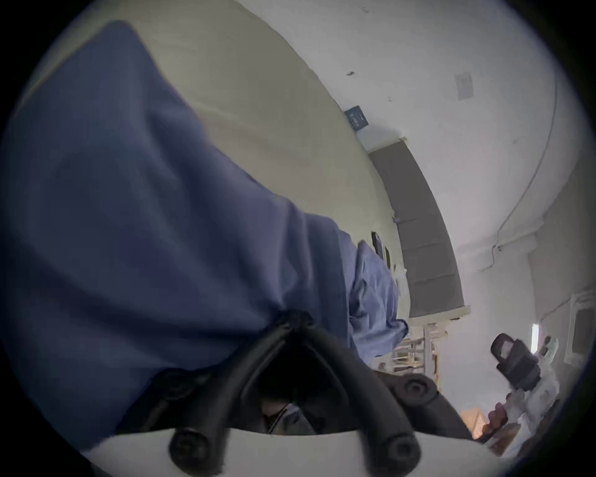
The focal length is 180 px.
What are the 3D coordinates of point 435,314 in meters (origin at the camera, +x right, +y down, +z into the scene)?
(0.615, 0.337, 0.582)

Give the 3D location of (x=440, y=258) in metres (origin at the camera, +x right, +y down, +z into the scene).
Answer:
(0.667, 0.091, 0.653)

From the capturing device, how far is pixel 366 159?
2.730ft

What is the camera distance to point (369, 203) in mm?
482

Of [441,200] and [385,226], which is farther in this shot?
[441,200]

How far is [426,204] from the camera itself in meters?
0.78

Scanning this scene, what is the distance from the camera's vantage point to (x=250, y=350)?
0.213 ft

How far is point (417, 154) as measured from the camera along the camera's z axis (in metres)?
1.16

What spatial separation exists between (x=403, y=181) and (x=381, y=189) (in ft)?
0.81

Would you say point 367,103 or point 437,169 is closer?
point 367,103

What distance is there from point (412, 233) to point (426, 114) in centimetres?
91.7

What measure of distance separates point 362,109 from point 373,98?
0.11 meters

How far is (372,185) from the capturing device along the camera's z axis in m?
0.64

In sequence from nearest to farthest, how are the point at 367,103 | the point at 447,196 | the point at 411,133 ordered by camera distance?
the point at 367,103 < the point at 411,133 < the point at 447,196

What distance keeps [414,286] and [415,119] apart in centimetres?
112.8

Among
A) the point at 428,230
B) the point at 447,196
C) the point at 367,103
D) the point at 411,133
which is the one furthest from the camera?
the point at 447,196

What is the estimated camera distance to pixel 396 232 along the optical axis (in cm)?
77.3

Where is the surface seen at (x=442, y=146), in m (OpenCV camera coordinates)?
(1.217, -0.783, 1.022)

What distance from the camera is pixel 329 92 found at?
2.632ft

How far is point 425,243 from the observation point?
719 mm

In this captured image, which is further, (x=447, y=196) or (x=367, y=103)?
(x=447, y=196)

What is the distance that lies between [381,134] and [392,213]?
68.2 centimetres

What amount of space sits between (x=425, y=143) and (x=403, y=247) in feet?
3.27
